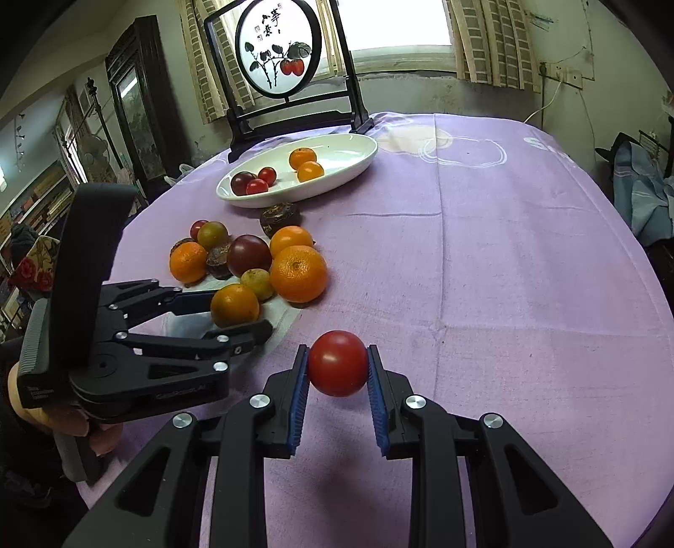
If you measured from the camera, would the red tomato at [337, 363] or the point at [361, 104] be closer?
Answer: The red tomato at [337, 363] is the nearer one.
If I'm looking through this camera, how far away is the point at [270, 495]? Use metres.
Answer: Roughly 0.106 m.
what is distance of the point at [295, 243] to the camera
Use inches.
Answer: Close to 8.4 in.
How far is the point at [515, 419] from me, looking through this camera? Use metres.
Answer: Approximately 0.104 m.
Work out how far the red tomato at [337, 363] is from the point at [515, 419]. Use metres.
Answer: Around 0.106 m.
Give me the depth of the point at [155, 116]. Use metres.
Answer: 1.035 m or so.
